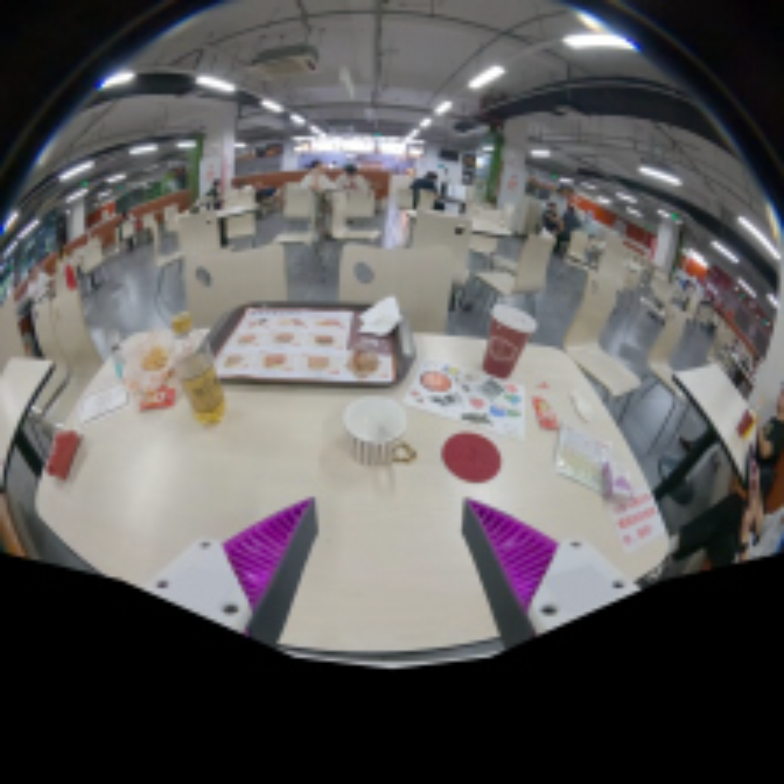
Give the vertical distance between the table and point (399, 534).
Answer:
0.0 inches.
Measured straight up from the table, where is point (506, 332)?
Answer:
4.3 inches.
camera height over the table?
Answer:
13.7 inches.
